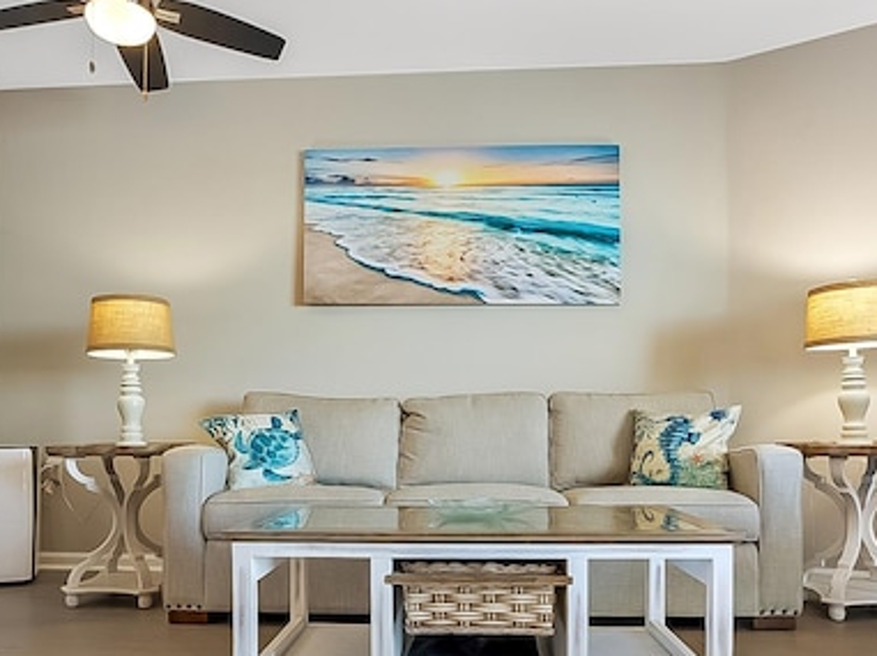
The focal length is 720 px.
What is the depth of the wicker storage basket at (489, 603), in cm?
142.0
